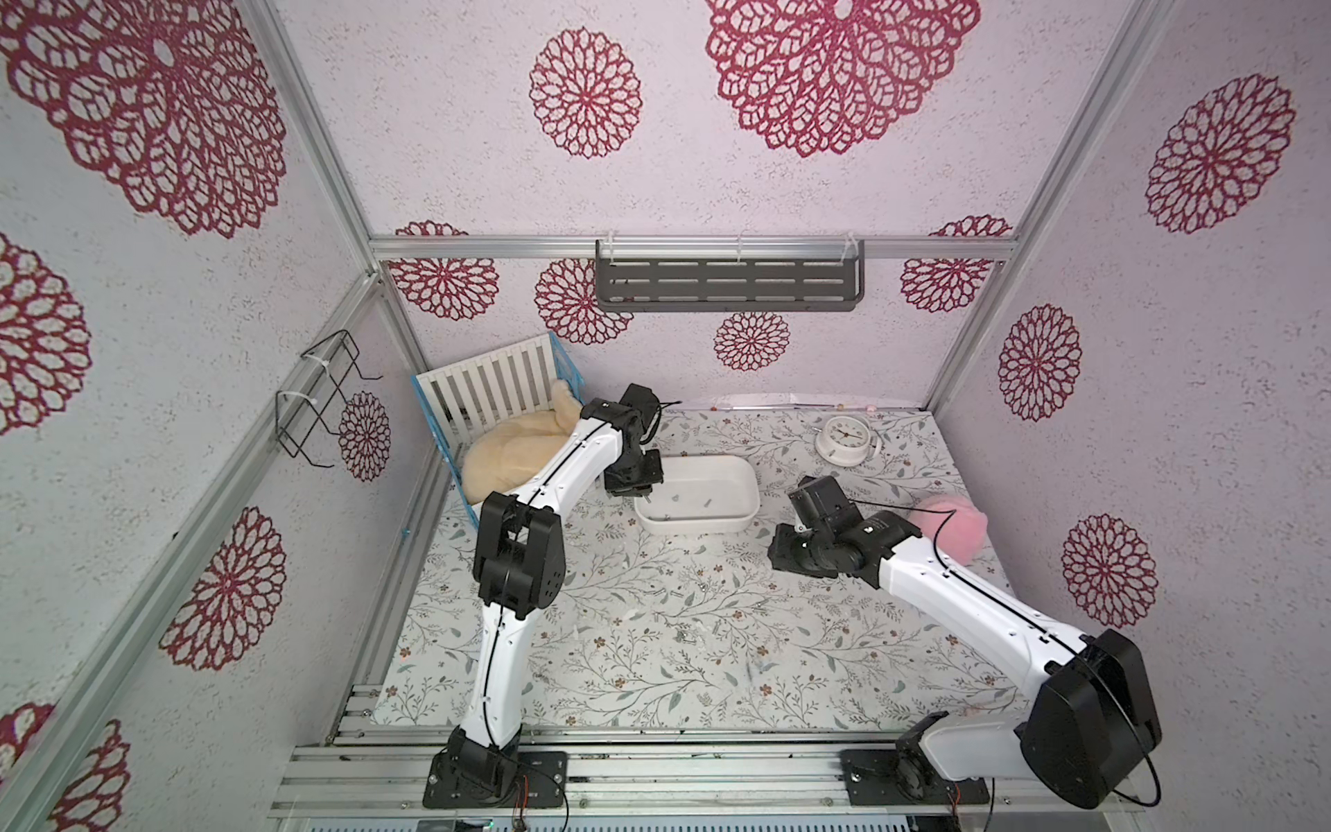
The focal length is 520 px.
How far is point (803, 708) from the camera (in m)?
0.82
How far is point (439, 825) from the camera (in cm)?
73.0
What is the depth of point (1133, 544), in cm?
75.0
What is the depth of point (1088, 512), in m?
0.83
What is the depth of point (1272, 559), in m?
0.57
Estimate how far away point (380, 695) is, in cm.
84.2
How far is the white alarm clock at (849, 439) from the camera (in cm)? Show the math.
Real size: about 14.6 cm
Edges: (815, 439), (883, 439)
Size in pixels = 883 - 815 = 68 px
Distance from the camera = focal length * real size / size in pixels = 520 * 14.6 / 68 = 111.6 cm
